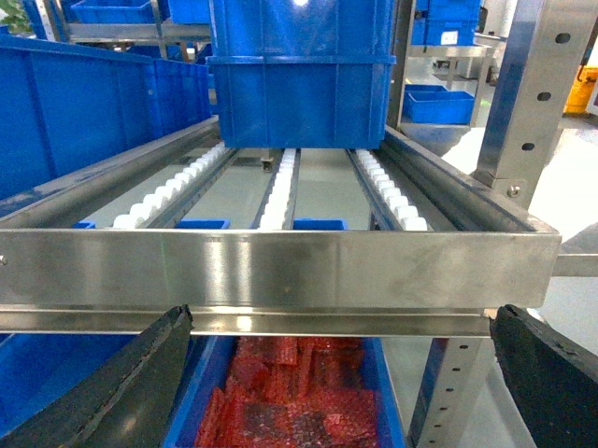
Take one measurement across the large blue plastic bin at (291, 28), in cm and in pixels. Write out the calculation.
Real span ≈ 30.9 cm
Edge pixels: (212, 28), (391, 28)
Span in pixels = 391 − 212 = 179 px
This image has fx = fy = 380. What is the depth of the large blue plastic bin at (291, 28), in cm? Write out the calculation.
Depth = focal length × real span / span in pixels = 380 × 30.9 / 179 = 65.6 cm
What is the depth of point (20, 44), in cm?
40.3
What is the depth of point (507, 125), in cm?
36.3
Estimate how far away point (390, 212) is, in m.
0.428
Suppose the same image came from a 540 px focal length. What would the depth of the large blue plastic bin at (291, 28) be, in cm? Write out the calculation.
Depth = focal length × real span / span in pixels = 540 × 30.9 / 179 = 93.2 cm
